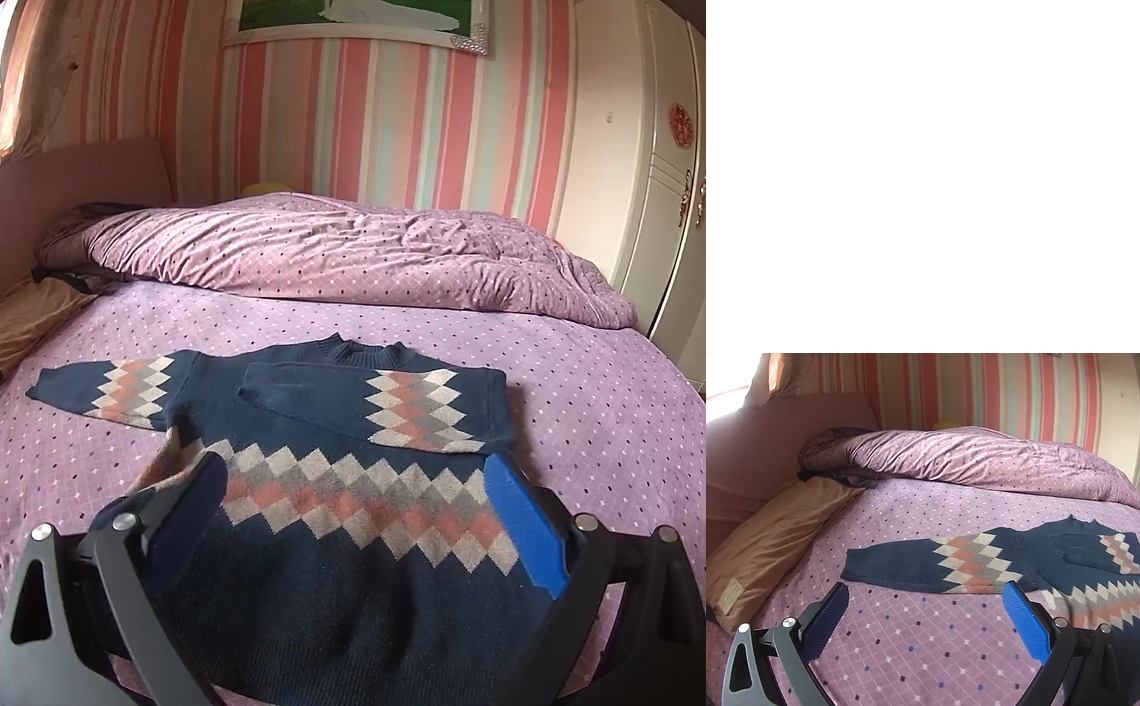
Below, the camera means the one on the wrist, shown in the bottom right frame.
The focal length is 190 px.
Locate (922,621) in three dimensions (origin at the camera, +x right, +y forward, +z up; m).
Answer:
(-0.001, 0.275, -0.148)

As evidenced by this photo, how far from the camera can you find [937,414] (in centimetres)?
138.0

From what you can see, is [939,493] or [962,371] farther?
[962,371]

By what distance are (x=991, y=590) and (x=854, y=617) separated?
0.248 m

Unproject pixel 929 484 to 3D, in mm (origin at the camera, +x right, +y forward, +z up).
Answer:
(28, 736, 180)

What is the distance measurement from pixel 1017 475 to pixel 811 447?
0.949 m

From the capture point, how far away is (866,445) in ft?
2.355

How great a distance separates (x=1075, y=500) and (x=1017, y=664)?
2.443 feet

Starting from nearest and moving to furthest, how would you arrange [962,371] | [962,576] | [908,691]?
[908,691]
[962,576]
[962,371]

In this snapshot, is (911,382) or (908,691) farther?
(911,382)

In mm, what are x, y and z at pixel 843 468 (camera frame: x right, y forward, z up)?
(-365, 779, 280)

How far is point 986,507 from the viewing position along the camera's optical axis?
0.568 metres

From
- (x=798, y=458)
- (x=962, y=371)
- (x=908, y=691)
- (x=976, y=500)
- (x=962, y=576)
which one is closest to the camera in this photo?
(x=908, y=691)

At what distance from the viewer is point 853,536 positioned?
47.9 centimetres

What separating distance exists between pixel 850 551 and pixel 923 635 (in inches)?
10.54

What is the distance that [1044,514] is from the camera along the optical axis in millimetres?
521

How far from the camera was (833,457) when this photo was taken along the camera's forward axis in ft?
2.423

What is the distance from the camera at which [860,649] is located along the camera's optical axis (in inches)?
9.07

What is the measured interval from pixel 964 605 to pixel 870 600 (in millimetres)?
168

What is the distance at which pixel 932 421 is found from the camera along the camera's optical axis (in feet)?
4.661

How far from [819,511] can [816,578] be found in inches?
9.74

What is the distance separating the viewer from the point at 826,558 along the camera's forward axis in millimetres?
413
